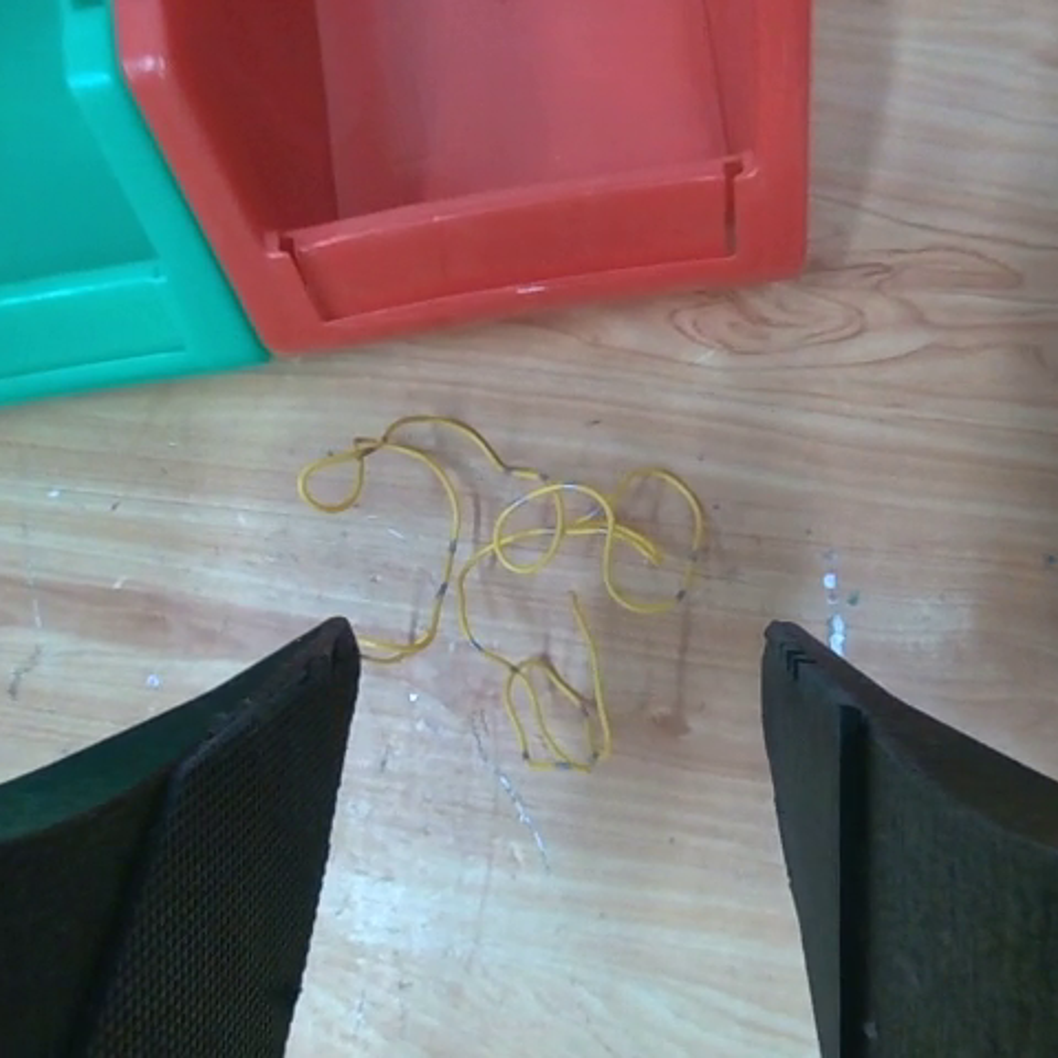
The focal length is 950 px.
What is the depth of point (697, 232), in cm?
19.5
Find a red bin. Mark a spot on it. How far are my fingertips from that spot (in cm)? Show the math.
Where the fingertips would meet: at (561, 648), depth ≈ 14.9 cm
Red bin: at (455, 159), depth ≈ 23.7 cm
Ahead = object depth − fingertip depth = 23.7 − 14.9 = 8.8 cm
Right of the fingertips ≈ -3.0 cm
Down from the fingertips ≈ -11.1 cm
Straight-line distance = √(ahead² + right² + down²) = √(8.8² + (-3.0)² + (-11.1)²) = 14.5 cm
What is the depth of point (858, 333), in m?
0.23
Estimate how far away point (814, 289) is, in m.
0.23
